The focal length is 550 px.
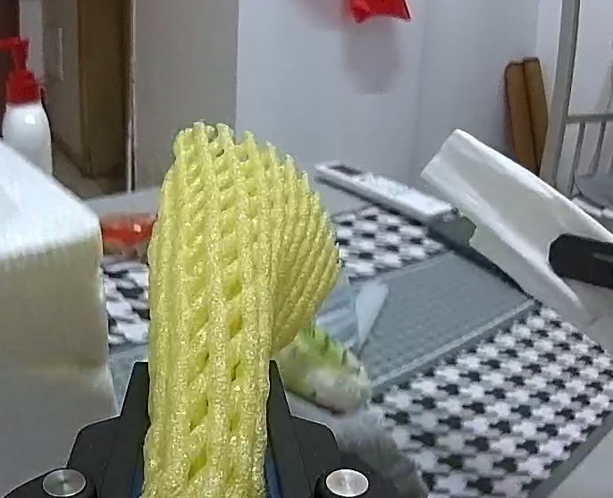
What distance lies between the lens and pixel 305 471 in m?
0.084

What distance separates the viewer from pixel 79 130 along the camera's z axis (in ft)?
9.280

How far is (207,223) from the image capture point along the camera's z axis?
122 millimetres

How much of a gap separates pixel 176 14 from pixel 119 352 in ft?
5.292

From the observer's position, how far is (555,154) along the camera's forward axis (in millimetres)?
1434

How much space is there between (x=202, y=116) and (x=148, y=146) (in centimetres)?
49.6

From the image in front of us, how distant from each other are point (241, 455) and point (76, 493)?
1.17 inches

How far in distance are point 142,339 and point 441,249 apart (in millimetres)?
318

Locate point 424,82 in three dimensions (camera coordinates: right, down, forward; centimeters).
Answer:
(44.3, -59.4, 191.7)

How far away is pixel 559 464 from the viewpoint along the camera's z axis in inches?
11.39

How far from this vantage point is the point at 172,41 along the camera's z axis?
5.698 ft

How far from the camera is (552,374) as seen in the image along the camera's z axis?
371 mm

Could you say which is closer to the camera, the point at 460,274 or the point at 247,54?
the point at 460,274

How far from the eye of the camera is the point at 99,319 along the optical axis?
15.7 cm

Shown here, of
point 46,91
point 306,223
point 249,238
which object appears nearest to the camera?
point 249,238

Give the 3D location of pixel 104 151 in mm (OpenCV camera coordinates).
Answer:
(-1080, -530, 2802)

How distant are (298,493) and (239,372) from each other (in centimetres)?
3.0

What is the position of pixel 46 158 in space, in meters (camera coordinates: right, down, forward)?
(-0.197, -0.069, 0.382)

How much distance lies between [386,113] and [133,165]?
1095 mm

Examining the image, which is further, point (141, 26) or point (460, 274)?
point (141, 26)

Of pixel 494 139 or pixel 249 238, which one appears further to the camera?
pixel 494 139

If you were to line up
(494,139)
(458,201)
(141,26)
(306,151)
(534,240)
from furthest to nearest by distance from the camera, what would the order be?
(494,139), (141,26), (306,151), (458,201), (534,240)

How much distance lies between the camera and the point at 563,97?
1.362 m
